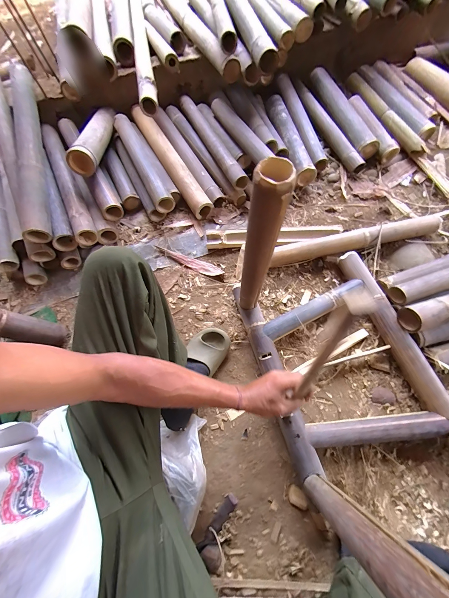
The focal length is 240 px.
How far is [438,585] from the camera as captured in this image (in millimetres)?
191

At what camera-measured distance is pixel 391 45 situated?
3.465 ft

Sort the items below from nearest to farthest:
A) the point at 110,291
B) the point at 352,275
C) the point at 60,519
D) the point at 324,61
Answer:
the point at 60,519, the point at 110,291, the point at 352,275, the point at 324,61

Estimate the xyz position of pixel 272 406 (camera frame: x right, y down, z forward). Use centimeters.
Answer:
(8.4, 18.7, 41.5)

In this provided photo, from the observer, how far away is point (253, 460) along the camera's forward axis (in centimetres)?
59.2

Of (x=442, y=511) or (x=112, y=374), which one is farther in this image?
(x=442, y=511)

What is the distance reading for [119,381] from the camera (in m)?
0.339

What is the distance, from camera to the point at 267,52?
28.42 inches

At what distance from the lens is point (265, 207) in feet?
1.104

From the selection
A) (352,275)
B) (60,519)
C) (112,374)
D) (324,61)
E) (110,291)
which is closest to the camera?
(60,519)

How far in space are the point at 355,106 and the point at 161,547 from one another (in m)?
1.428

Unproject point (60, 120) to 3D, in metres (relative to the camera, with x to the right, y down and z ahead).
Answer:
(-0.615, -0.668, 0.904)

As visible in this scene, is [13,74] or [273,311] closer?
[273,311]

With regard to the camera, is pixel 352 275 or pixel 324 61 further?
pixel 324 61

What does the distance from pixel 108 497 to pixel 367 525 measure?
35.1cm

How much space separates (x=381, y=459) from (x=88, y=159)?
1171 millimetres

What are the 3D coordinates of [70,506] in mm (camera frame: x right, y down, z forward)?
(-171, 233, 266)

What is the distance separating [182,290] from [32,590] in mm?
655

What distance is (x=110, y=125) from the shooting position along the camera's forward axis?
90.6cm

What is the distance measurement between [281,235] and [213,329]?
398mm

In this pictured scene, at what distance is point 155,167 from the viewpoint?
2.657 ft

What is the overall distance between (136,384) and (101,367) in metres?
0.055

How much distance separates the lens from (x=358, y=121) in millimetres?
902
